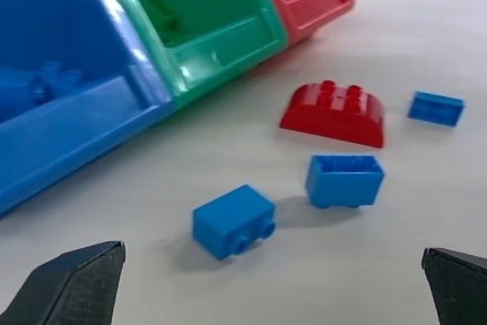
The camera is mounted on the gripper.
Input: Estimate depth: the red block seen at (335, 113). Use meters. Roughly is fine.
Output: Roughly 0.25 m
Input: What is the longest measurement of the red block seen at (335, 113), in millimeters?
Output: Roughly 55 mm
